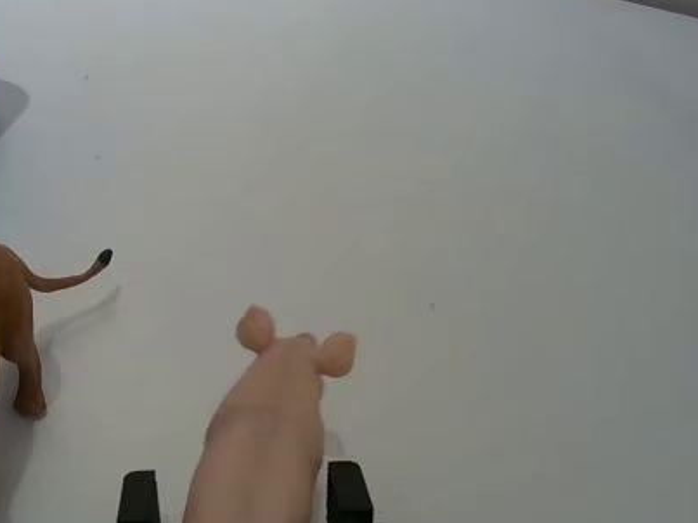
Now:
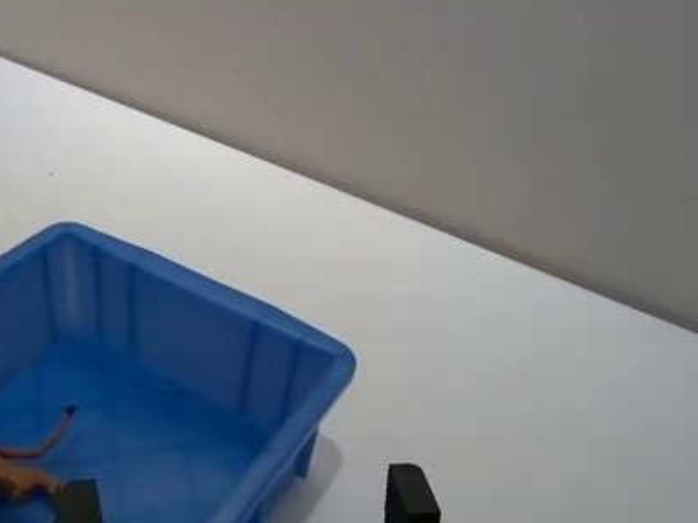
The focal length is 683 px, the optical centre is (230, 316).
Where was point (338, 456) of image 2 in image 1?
[21, 98]
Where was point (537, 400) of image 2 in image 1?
[263, 22]
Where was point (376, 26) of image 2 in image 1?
out of view
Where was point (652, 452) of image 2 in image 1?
[384, 51]
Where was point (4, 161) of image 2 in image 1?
out of view
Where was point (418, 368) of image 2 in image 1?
[128, 10]
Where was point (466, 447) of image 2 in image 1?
[179, 71]
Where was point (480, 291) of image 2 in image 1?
out of view
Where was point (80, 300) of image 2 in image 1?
out of view
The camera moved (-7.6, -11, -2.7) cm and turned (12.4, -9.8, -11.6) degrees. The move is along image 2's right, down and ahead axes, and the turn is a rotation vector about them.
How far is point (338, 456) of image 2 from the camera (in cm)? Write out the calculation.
Same point in image 1: (21, 98)
Lens distortion: small
Corrected for the turn = (21, 98) rotated by (-12.4, 9.8, 11.6) degrees = (179, 233)
Shift in y = 233 - 456 = -223 px
Pixels from centre = 233 - 316 = -83 px
Depth = (focal length * move down - pixels from centre * move ahead) / shift = (683 * (-11) - (-83) * (-2.7)) / (-223) = (-7513 - 224.1) / (-223) = -7737.1 / (-223) = 34.7 cm
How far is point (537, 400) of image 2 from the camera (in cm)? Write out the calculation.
Same point in image 1: (263, 22)
Lens distortion: small
Corrected for the turn = (263, 22) rotated by (-12.4, 9.8, 11.6) degrees = (418, 202)
Shift in y = 202 - 400 = -198 px
Pixels from centre = 202 - 316 = -114 px
Depth = (focal length * move down - pixels from centre * move ahead) / shift = (683 * (-11) - (-114) * (-2.7)) / (-198) = (-7513 - 307.8) / (-198) = -7820.8 / (-198) = 39.5 cm
